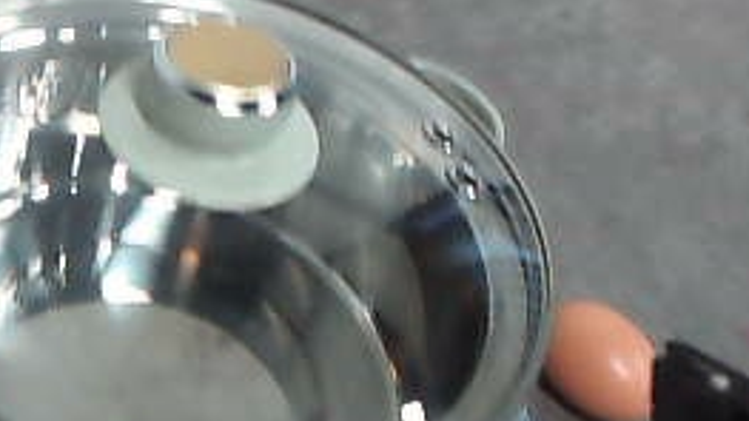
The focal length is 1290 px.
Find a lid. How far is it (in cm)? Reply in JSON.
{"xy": [177, 243], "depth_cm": 50.7}
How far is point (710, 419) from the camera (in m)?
0.12
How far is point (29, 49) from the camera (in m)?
0.47
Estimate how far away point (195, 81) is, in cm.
36.6
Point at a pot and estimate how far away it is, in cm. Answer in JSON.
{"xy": [163, 331], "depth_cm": 51.9}
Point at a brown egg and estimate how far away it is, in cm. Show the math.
Pixel: (602, 356)
Opposite edges: (592, 416), (614, 310)
Size in pixels = √((614 - 592)² + (416 - 310)²) = 108 px
Real size ≈ 4.7 cm
Depth = focal length × real size / size in pixels = 1290 × 4.7 / 108 = 56.1 cm
